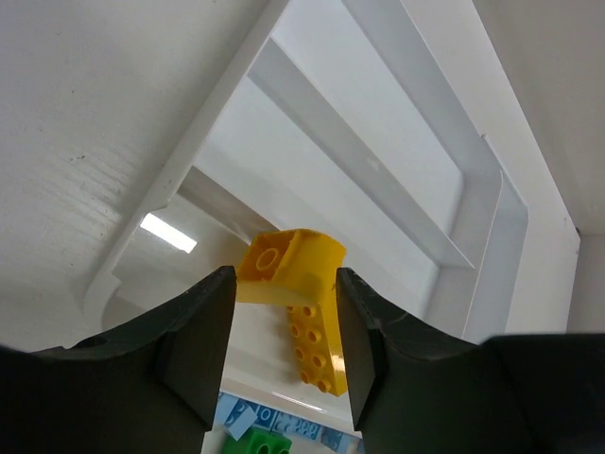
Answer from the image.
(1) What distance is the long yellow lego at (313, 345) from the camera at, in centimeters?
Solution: About 21.5 centimeters
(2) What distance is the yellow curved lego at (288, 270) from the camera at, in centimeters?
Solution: About 15.5 centimeters
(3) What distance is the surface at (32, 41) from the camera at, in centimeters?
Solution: About 14.7 centimeters
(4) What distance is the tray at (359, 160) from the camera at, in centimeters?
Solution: About 24.5 centimeters
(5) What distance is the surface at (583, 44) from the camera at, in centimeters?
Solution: About 41.7 centimeters
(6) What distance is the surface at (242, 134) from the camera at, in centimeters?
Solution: About 20.7 centimeters
